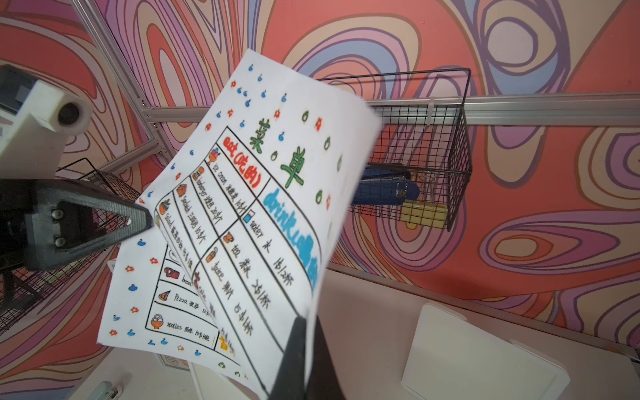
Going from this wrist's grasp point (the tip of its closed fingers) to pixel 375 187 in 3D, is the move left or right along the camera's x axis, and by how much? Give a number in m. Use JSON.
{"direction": "right", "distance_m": 0.096}

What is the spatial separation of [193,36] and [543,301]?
3.099 ft

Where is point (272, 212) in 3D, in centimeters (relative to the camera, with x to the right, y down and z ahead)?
(-2.3, 0.7, 14.1)

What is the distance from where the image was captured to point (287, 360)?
0.231 feet

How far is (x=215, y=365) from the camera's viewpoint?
22.0 cm

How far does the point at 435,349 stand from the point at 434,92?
408 millimetres

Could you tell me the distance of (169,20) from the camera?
49.4 cm

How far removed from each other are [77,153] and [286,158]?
70.8cm

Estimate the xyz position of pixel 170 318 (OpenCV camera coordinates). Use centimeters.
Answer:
(-13.6, 10.9, 21.9)

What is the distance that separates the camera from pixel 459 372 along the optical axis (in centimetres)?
37.2

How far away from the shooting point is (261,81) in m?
0.186

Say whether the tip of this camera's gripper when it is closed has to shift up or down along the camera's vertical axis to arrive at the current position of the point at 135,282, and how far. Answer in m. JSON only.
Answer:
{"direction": "down", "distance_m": 0.023}

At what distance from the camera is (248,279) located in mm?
132

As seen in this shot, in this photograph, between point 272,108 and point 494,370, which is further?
point 494,370

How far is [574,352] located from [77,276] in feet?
3.837

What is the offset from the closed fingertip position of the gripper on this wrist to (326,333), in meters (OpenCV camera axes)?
(0.044, 0.263, 0.470)

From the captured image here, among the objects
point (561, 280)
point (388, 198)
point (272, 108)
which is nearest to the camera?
point (272, 108)

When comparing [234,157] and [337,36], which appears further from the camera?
[337,36]

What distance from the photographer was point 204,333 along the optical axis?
0.724ft

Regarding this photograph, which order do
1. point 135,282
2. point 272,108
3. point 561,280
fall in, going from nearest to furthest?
point 272,108 < point 135,282 < point 561,280

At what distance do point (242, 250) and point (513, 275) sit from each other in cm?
61.7

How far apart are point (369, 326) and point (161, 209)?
1.764 feet

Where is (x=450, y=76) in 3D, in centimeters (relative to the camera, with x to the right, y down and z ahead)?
(22.4, -18.2, 35.2)

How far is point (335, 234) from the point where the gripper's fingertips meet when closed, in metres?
0.038

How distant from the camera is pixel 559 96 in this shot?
0.301 m

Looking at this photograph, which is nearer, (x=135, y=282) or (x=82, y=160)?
(x=135, y=282)

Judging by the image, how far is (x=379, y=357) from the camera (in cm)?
50.5
